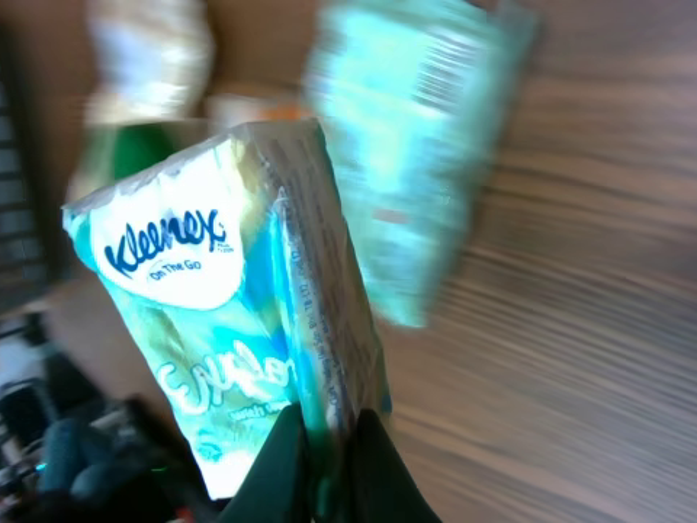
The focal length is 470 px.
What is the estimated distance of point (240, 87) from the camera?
0.28m

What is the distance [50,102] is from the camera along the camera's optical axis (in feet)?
1.73

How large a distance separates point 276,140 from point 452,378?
0.17m

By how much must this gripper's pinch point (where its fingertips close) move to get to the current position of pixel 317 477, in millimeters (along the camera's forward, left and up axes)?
(-12, 4, -4)

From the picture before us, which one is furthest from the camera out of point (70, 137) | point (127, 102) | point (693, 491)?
point (70, 137)

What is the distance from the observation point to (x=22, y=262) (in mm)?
578

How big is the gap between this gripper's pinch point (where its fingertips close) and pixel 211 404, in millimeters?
29

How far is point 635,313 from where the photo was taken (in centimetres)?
16.0

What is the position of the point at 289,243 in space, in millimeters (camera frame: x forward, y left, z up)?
(80, 10, 3)

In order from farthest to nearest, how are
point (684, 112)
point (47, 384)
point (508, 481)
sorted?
point (47, 384)
point (508, 481)
point (684, 112)

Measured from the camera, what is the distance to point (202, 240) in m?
0.08

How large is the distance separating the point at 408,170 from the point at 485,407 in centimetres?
11.4

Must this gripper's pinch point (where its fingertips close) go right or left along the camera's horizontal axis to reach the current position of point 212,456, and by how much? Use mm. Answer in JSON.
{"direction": "left", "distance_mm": 29}

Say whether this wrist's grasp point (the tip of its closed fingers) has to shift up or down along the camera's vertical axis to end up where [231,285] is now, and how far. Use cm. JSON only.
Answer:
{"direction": "up", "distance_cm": 3.0}

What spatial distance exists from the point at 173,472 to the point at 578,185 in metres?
0.48

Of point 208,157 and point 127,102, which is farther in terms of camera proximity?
point 127,102

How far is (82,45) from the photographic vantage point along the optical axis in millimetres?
422

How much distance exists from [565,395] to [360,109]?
14.0cm

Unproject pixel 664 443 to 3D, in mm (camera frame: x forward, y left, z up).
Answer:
(165, -111, -64)

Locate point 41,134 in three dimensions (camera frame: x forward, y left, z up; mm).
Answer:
(566, 376, 155)

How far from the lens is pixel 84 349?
71.4 cm

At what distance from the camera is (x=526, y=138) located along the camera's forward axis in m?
0.17

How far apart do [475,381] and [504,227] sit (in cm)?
7.5

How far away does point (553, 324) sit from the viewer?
0.18 m

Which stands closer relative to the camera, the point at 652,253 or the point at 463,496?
the point at 652,253

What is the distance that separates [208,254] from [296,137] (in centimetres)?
2.9

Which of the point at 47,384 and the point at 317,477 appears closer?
the point at 317,477
